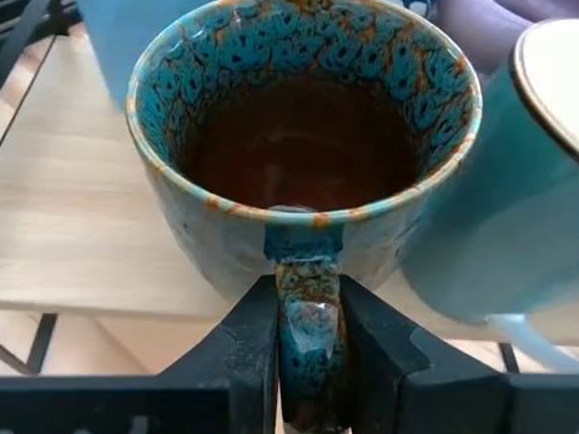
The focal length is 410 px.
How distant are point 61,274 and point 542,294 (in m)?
0.214

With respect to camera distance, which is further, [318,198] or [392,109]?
[318,198]

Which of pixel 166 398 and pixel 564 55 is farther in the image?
pixel 564 55

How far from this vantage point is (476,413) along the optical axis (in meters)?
0.045

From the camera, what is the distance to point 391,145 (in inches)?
6.04

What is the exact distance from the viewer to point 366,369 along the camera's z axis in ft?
0.258

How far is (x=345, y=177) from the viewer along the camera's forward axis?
17.1cm

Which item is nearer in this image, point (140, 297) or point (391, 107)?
point (391, 107)

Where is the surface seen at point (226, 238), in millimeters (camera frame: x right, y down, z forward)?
(-16, 5, 99)

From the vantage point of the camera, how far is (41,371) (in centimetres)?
29.3

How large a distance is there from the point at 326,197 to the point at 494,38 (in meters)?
0.108

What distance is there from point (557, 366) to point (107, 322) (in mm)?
299

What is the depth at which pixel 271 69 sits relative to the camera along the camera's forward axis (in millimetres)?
157

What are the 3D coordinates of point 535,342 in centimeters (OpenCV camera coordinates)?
(10.8, 5.5, 18.1)

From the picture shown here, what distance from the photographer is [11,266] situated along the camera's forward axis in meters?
0.186

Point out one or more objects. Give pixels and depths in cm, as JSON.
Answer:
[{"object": "dark brown mug", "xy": [303, 151], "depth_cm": 17.7}]

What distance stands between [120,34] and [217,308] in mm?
143

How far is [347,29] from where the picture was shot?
0.473 feet
